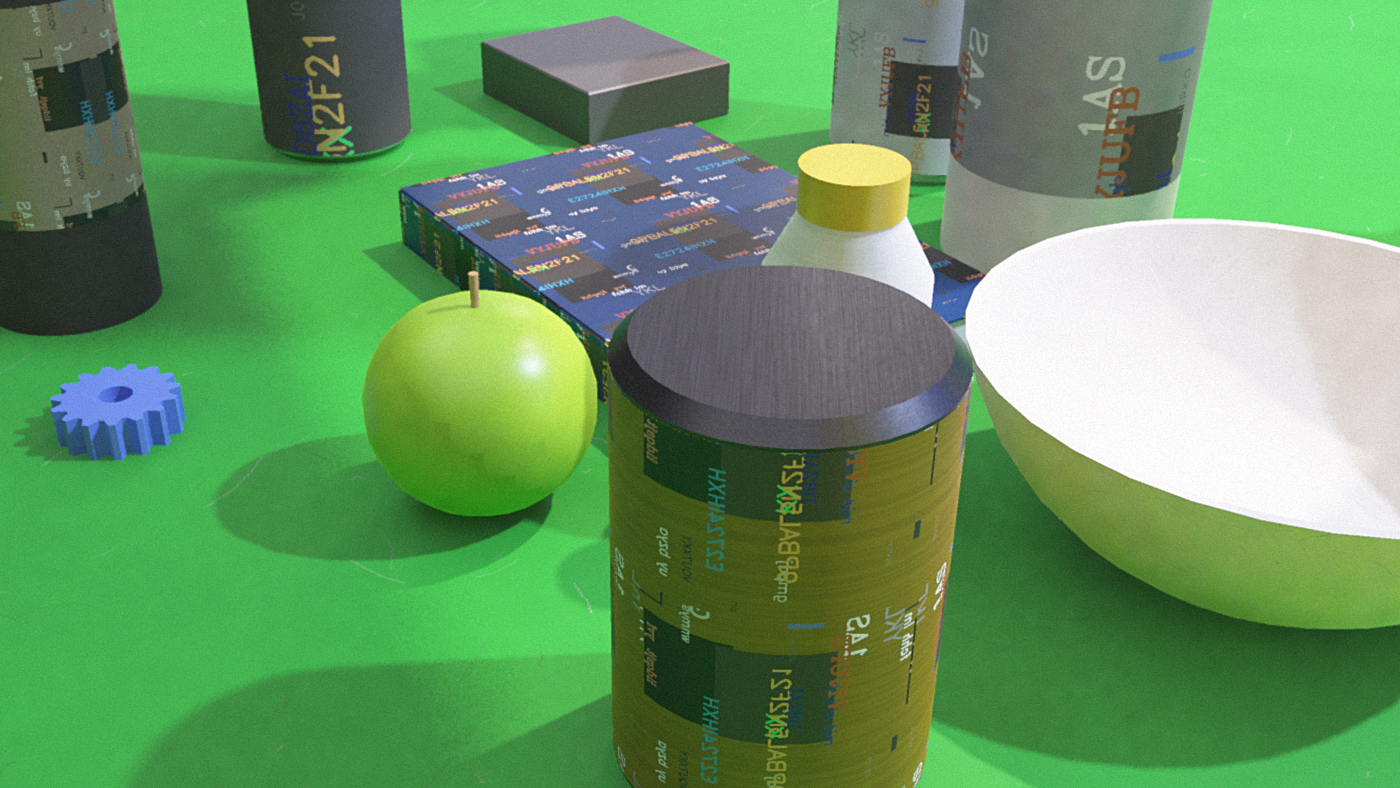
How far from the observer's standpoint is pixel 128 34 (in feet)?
2.747

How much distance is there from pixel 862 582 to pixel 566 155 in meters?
0.367

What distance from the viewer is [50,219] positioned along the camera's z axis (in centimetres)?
51.4

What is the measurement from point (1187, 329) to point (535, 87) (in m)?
0.351

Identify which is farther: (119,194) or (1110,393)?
(119,194)

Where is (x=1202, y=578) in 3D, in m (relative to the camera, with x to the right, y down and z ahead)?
(0.121, 0.044, 0.369)

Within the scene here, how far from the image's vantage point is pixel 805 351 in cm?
30.3

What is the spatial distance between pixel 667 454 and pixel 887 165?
14.9 centimetres

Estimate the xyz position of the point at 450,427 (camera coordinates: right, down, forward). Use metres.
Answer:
(-0.066, 0.009, 0.408)

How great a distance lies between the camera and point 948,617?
408mm

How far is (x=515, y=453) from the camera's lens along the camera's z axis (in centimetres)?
41.3

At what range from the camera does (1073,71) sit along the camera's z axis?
1.751 feet

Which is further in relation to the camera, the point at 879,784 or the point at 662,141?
the point at 662,141

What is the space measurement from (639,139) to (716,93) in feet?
0.327

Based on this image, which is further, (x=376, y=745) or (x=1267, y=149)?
(x=1267, y=149)

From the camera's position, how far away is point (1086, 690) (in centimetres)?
38.3

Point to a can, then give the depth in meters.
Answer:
[780, 528], 0.288 meters

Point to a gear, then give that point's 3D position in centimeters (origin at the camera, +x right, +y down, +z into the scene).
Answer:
(118,412), at (-17.7, 0.6, 46.7)

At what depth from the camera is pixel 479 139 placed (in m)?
0.708
